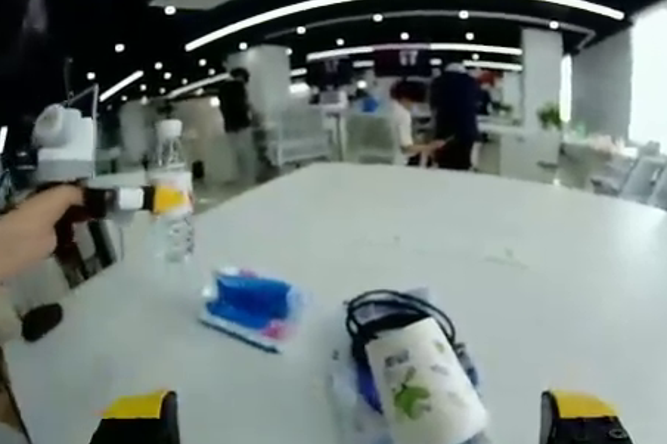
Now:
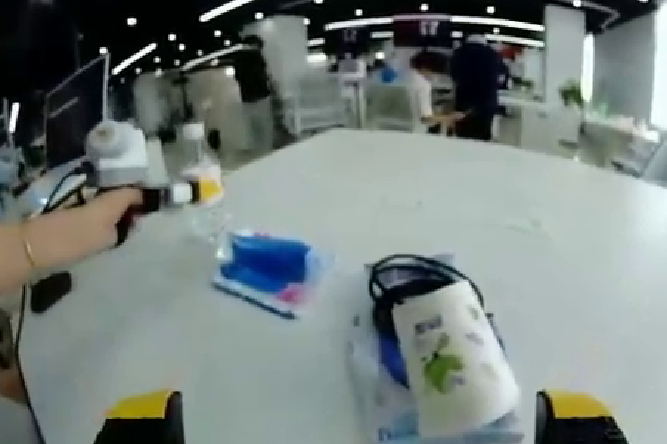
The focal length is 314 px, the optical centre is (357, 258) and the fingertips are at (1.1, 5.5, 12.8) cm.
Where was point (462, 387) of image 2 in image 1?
[429, 413]
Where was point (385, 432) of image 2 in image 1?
out of view
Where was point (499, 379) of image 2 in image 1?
[465, 406]
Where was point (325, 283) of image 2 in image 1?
[306, 319]
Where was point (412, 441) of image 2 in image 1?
out of view
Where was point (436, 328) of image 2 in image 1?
[403, 361]
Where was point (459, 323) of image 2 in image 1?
[424, 357]
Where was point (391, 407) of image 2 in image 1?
[369, 433]
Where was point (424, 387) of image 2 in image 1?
[395, 414]
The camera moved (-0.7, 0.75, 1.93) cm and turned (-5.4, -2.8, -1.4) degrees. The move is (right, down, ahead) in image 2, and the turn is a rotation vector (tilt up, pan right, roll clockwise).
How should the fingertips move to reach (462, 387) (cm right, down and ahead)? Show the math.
Match in image 1: (429, 413)
Lens distortion: too large to triangulate
Depth ≈ 14.8 cm
Right of the camera ≈ 5.5 cm
Down from the camera ≈ 6.7 cm
From the fingertips = (right, down, depth) − fingertips = (5.5, 6.7, 14.8) − (1.1, 5.5, 12.8) = (4.4, 1.2, 2.0) cm
Between the fingers? no
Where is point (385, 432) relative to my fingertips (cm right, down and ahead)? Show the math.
Match in image 1: out of view, so can't triangulate
Depth ≈ 17.9 cm
Right of the camera ≈ 1.8 cm
Down from the camera ≈ 11.2 cm
From the fingertips = (right, down, depth) − fingertips = (1.8, 11.2, 17.9) − (1.1, 5.5, 12.8) = (0.7, 5.7, 5.1) cm
Between the fingers? no
